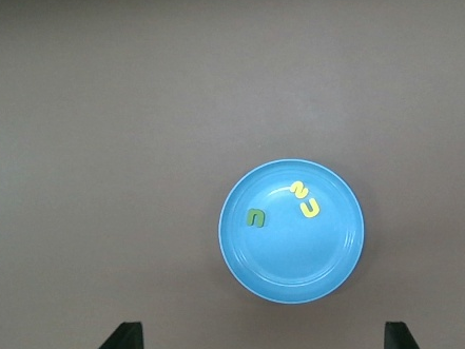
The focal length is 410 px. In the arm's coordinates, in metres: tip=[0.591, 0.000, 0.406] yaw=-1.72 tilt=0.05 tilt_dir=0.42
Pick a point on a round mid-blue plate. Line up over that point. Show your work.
Round mid-blue plate: at (291, 232)
Where the gripper would land: (292, 207)
Offset right in the image ≈ -0.002 m
Offset up in the image ≈ -0.035 m
Image right, in the arm's axes = (cos(yaw), sin(yaw)) = (cos(-1.72), sin(-1.72)) = (-0.149, -0.989)
Image up, in the arm's axes = (-sin(yaw), cos(yaw)) = (0.989, -0.149)
Move = offset right · image right + offset up · image up = -0.002 · (-0.149, -0.989) + (-0.035) · (0.989, -0.149) = (-0.034, 0.007) m
Goal = tip + move = (0.591, 0.000) + (-0.034, 0.007) = (0.557, 0.007) m
Length of the move = √((-0.034)² + 0.007²) = 0.035 m
Lined up to begin with (within 0.02 m)? 0.035 ≥ 0.02, so no
